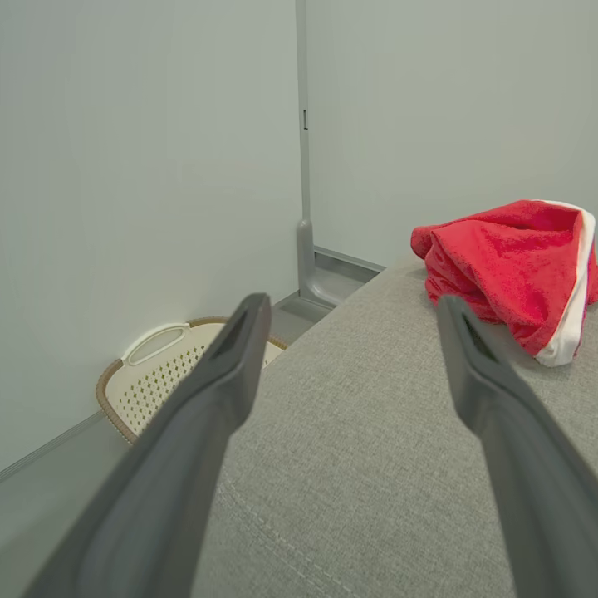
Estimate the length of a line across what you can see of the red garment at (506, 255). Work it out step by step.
Actual span ~ 12.8 cm
Edge pixels: (447, 223), (592, 302)
Span in the image = sqrt((592 - 447)**2 + (302 - 223)**2) = 165 px
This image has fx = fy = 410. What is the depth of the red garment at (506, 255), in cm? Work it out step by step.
Distance = focal length * actual span / span in the image = 410 * 12.8 / 165 = 31.8 cm
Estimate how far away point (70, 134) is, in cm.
46.3
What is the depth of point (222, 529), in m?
0.222
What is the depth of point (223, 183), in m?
0.656
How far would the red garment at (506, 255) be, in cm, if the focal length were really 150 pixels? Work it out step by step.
Distance = focal length * actual span / span in the image = 150 * 12.8 / 165 = 11.6 cm
